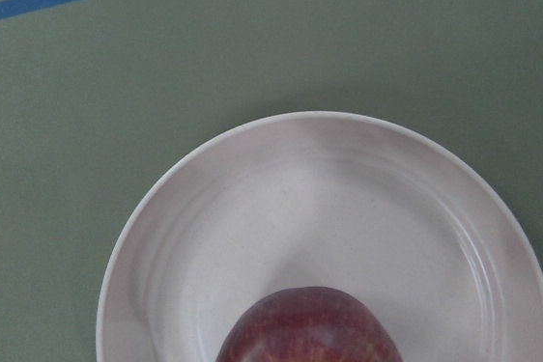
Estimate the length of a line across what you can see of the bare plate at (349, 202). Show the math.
Physical size: about 18.4 cm
Opposite edges: (114, 248), (530, 248)
Apparent size = 530 - 114 = 416 px
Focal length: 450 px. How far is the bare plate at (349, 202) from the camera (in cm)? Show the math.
Distance from the camera = focal length * physical size / apparent size = 450 * 18.4 / 416 = 19.9 cm
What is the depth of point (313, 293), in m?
0.176
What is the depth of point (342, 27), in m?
0.230
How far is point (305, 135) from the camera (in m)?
0.210
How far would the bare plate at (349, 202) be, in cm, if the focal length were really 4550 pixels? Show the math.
Distance from the camera = focal length * physical size / apparent size = 4550 * 18.4 / 416 = 201.2 cm
